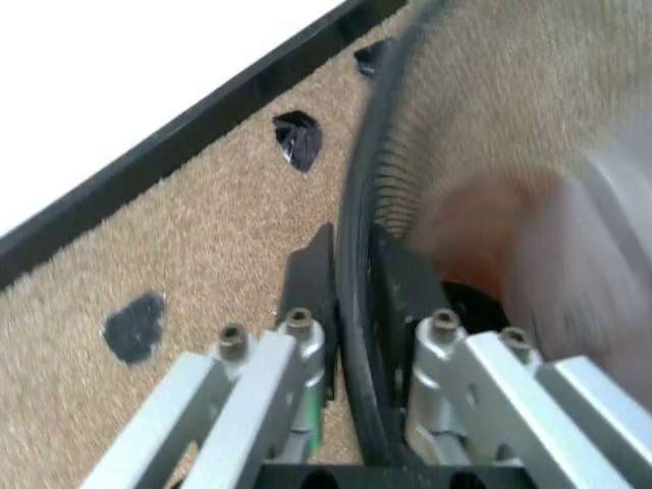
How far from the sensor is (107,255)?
0.349 metres

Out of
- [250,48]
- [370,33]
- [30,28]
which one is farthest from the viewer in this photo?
[370,33]

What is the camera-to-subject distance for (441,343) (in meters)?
0.084

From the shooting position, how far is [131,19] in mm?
241

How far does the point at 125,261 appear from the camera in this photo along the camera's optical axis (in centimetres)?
34.9

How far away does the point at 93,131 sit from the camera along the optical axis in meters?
0.286

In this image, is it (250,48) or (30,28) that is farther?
(250,48)

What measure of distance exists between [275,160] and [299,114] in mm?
52

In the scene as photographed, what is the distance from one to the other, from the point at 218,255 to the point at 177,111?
0.115 metres

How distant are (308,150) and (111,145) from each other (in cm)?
19.7

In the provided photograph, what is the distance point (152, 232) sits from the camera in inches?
14.02

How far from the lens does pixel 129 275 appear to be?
34.6 centimetres

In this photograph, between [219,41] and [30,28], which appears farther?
[219,41]

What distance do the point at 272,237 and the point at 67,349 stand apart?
0.724ft

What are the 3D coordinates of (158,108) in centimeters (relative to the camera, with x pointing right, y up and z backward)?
(-15.5, 9.7, -30.8)

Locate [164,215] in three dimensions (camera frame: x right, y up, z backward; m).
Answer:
(-0.174, 0.025, -0.360)

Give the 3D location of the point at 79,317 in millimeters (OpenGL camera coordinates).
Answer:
(-250, -55, -335)

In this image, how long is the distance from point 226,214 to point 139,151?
96 mm

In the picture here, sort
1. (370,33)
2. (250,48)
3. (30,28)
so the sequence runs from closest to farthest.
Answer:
(30,28) → (250,48) → (370,33)

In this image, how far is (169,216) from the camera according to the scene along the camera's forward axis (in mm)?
360

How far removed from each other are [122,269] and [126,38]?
180 mm

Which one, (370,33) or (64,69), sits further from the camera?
(370,33)

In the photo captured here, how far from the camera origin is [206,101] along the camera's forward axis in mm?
334
